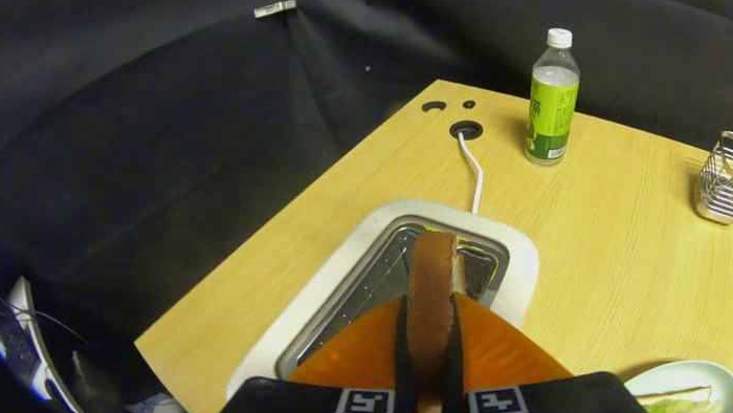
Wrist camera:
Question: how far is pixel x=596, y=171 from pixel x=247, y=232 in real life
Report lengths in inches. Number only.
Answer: 29.1

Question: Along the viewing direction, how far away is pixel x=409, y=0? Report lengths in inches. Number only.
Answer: 22.3

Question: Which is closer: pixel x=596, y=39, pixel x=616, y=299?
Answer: pixel x=616, y=299

